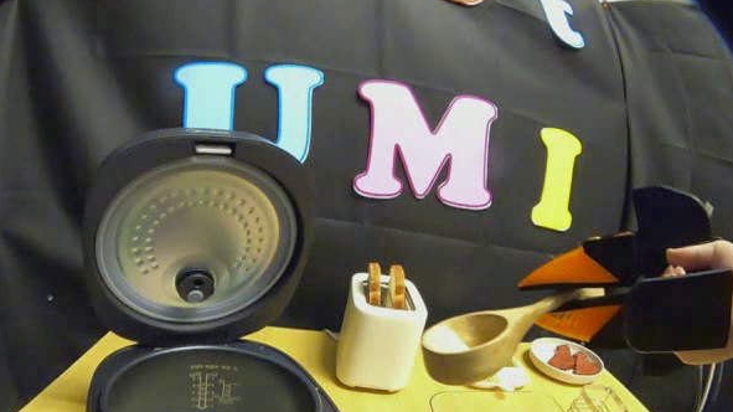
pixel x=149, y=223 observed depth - 0.34 meters
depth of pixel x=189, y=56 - 0.81 meters
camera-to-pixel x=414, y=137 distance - 0.97 meters
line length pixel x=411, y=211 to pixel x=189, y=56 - 0.67 meters
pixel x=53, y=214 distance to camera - 0.73 meters
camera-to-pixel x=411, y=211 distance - 0.98 meters
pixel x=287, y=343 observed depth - 0.76 meters
